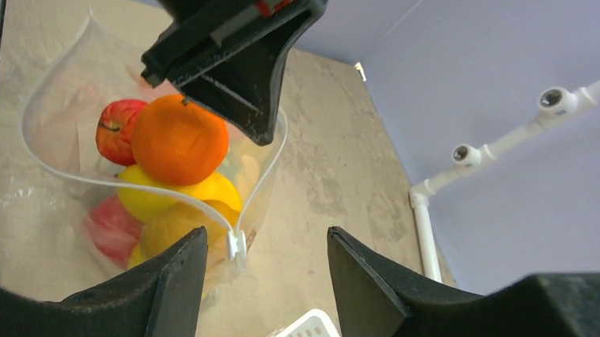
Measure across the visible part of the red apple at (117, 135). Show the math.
Physical size ≈ 5.9 cm
Edges: (112, 161), (125, 98)
Size in the image = √((125 − 112)² + (161 − 98)²) = 64 px
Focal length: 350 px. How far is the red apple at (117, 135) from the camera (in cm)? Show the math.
Depth = focal length × physical size / size in the image = 350 × 5.9 / 64 = 32.3 cm
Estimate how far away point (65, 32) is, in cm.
46.9
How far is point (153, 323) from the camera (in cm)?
7.7
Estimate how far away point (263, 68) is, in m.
0.189
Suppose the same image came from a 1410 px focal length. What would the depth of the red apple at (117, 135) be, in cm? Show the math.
Depth = focal length × physical size / size in the image = 1410 × 5.9 / 64 = 130.0 cm
